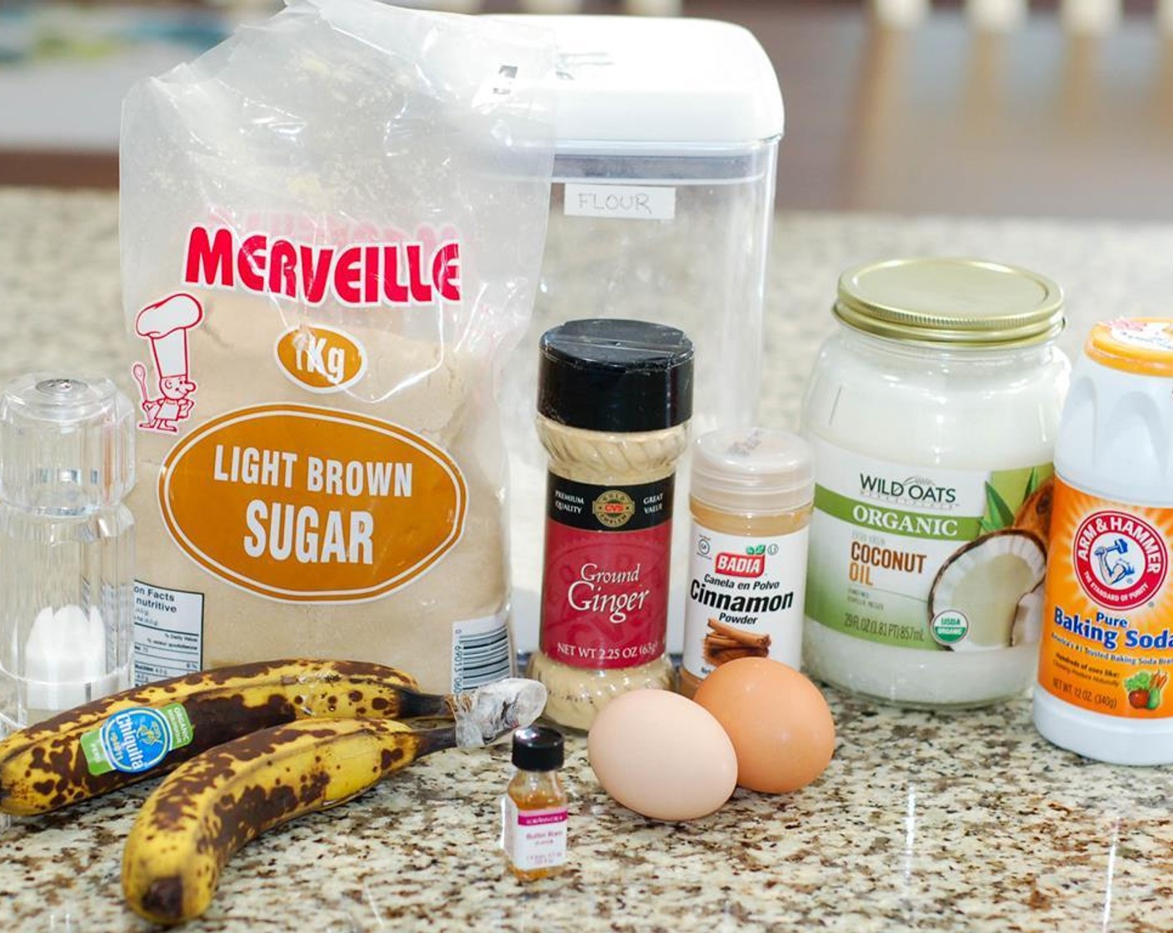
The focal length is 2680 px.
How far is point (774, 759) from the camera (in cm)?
97.3
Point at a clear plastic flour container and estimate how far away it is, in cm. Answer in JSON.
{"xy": [649, 228], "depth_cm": 112.4}
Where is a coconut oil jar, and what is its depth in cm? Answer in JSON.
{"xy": [933, 480], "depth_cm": 101.5}
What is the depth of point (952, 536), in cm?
102.1
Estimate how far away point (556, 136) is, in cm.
103.8
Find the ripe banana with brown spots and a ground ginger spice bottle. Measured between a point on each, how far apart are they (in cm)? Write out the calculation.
Ripe banana with brown spots: pixel (253, 801), depth ≈ 93.0 cm
Ground ginger spice bottle: pixel (606, 510), depth ≈ 100.5 cm
Offset across the image ≈ 15.9 cm
Depth offset = 100.5 − 93.0 = 7.5 cm
Straight-line distance = √(offset across the image² + depth offset²) = √(15.9² + 7.5²) = 17.6 cm
